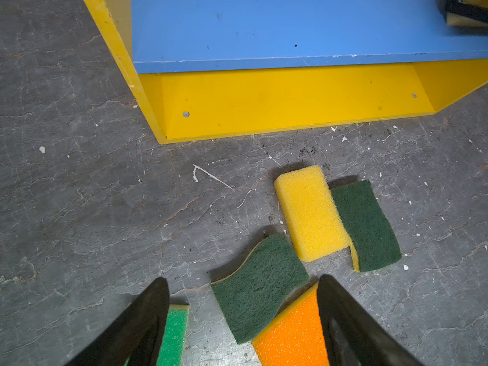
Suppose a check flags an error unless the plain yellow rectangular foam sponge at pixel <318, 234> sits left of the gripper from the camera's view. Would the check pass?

No

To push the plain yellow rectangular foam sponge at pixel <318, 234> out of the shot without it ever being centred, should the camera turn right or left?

Left

